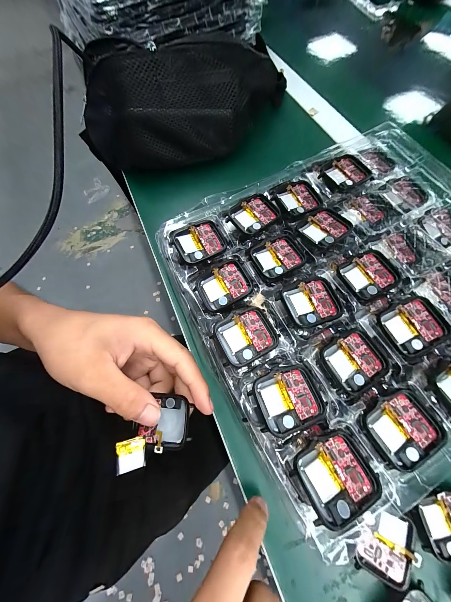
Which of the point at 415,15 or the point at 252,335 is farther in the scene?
the point at 415,15

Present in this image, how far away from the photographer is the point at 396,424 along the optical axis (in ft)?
0.521

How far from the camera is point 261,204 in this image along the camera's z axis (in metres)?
0.217

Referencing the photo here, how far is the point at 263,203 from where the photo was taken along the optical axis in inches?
8.56

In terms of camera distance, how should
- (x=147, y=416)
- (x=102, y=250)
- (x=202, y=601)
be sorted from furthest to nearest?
(x=102, y=250), (x=147, y=416), (x=202, y=601)

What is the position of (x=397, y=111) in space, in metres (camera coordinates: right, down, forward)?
(0.613, -0.681, 0.781)

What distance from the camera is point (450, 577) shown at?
170 millimetres

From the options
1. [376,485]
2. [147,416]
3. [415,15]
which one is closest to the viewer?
[376,485]

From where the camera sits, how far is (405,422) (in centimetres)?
15.9

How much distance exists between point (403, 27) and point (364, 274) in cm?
81.7

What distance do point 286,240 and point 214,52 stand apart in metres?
0.237

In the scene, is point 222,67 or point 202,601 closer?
point 202,601

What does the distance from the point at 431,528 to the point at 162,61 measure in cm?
48.6

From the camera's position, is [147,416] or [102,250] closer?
[147,416]

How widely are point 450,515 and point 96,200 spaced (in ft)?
5.002

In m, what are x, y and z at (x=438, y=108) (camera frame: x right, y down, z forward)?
(0.725, -0.662, 0.749)

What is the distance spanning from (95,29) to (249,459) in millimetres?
536

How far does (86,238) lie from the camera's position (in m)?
1.099

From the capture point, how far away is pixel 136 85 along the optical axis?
9.27 inches

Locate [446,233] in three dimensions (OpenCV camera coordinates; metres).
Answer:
(0.203, -0.063, 0.209)

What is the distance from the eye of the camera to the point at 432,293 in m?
0.191

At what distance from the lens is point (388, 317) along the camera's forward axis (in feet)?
0.596

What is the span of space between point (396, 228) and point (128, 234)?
3.666ft
